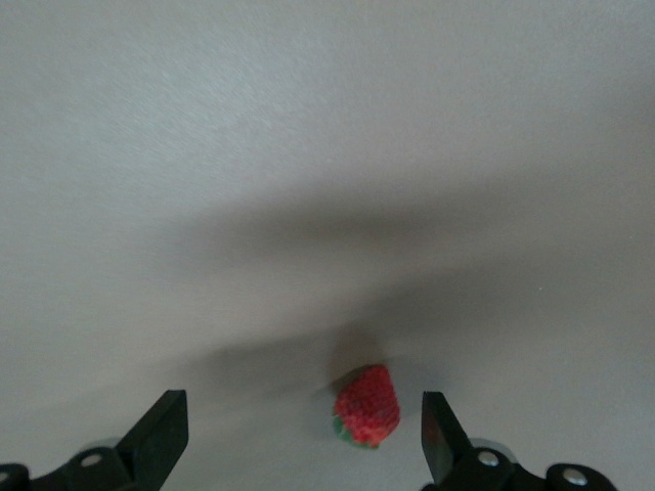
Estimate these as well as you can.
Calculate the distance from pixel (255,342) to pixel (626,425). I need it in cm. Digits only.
21.5
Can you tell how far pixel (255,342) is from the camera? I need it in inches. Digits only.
7.6
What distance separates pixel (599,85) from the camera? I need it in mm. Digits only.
184
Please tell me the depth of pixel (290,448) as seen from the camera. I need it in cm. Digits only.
20.7
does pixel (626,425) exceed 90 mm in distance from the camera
yep
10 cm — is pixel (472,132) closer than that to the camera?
nope
